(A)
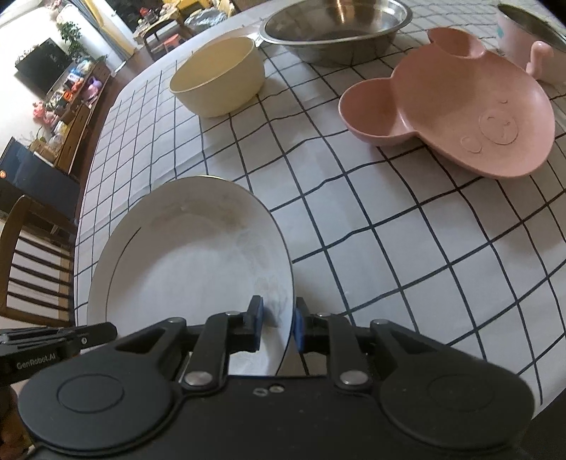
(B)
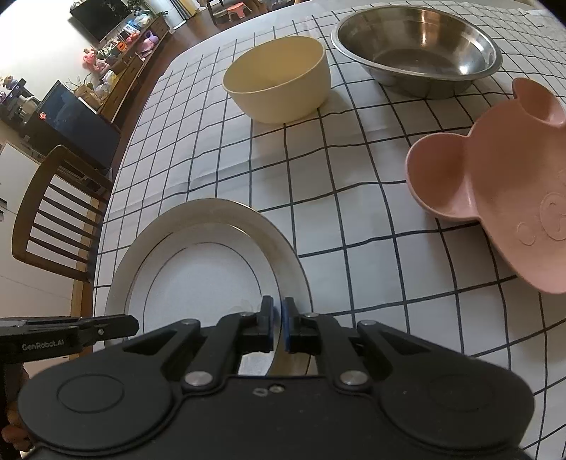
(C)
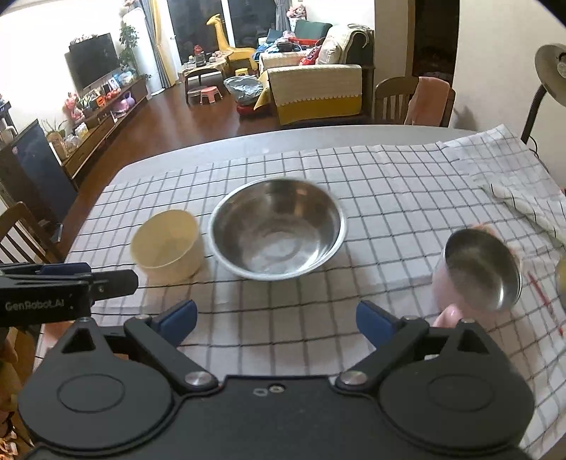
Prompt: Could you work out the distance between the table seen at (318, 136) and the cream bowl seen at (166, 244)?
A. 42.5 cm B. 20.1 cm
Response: A. 42.5 cm

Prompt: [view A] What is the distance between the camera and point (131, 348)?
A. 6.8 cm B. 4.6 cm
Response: A. 6.8 cm

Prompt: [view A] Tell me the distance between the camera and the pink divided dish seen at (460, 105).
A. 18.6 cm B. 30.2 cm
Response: A. 18.6 cm

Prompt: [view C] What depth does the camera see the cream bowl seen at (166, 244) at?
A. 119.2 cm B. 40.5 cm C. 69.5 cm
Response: B. 40.5 cm

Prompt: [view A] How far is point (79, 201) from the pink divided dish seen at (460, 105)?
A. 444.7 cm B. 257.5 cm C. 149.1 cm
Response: B. 257.5 cm

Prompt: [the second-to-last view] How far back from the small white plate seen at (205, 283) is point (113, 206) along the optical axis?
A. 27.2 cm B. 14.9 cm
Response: B. 14.9 cm

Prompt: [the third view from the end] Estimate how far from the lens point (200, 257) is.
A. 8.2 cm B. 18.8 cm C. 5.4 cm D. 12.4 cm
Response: B. 18.8 cm

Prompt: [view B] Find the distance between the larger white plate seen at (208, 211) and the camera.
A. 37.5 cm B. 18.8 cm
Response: B. 18.8 cm

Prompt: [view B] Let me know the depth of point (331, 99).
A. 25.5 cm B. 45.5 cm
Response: A. 25.5 cm

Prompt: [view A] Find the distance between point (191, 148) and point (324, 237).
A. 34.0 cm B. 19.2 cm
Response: B. 19.2 cm

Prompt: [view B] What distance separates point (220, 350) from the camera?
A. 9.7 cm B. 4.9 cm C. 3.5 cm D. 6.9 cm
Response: D. 6.9 cm

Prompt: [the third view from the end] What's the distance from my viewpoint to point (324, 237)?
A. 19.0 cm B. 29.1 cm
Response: A. 19.0 cm

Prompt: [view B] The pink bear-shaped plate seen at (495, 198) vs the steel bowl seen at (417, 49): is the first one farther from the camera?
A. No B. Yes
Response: A. No

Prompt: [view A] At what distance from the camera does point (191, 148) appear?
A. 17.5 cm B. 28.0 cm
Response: B. 28.0 cm

